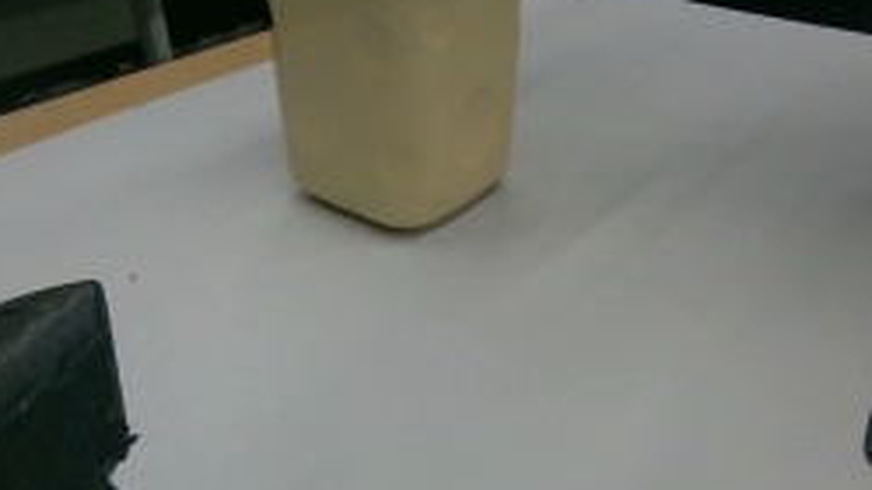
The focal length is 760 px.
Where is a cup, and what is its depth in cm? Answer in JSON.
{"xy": [400, 68], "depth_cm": 27.5}
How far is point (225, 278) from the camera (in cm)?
30.3
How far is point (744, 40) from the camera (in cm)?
52.8
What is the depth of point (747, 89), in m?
0.459
